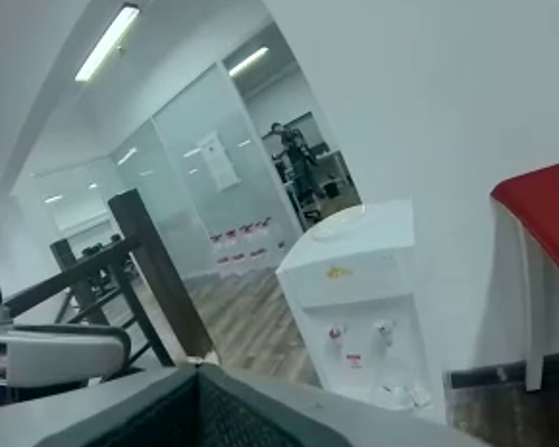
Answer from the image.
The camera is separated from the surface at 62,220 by 3.33 m.
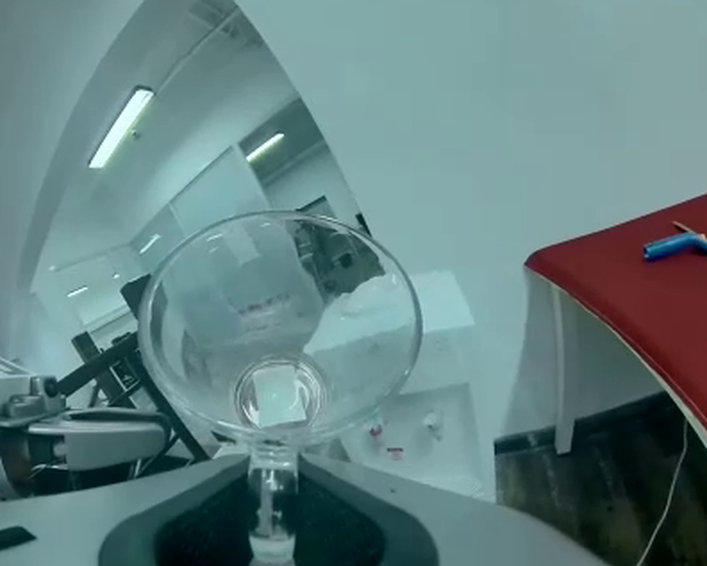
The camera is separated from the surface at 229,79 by 2.32 m.
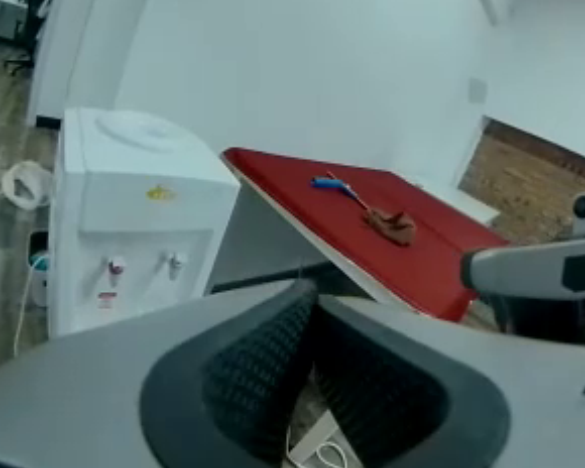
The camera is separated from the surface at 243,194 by 1.12 m.
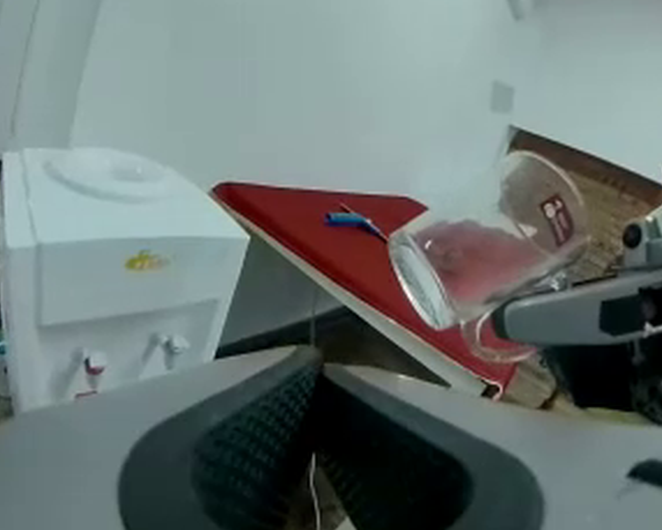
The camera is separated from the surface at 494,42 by 1.72 m.
